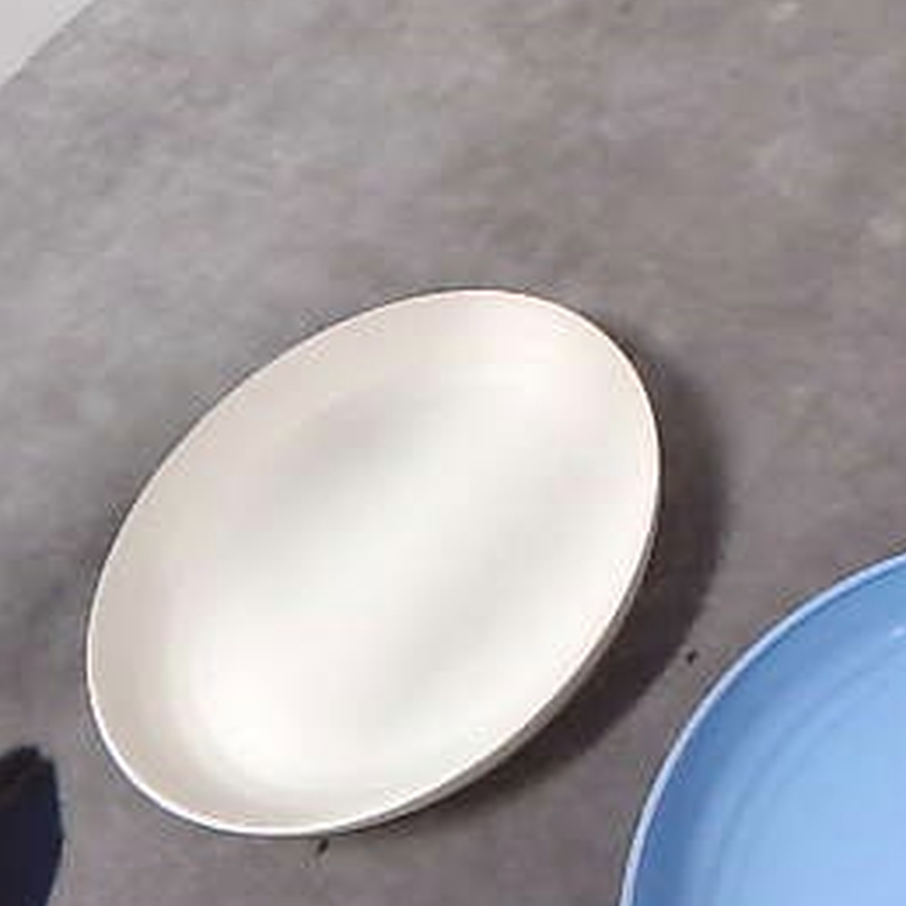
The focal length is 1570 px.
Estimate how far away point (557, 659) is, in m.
0.456
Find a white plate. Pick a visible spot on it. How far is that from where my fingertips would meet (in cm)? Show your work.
Where the fingertips would meet: at (649, 794), depth: about 12.3 cm
White plate: at (383, 564), depth: about 51.7 cm
Ahead = object depth - fingertip depth = 51.7 - 12.3 = 39.4 cm
Right of the fingertips: about -8.4 cm
Down from the fingertips: about 2.0 cm
Straight-line distance = sqrt(ahead^2 + right^2 + down^2) = sqrt(39.4^2 + (-8.4)^2 + 2.0^2) = 40.3 cm
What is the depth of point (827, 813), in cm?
39.9
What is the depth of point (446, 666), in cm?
47.6
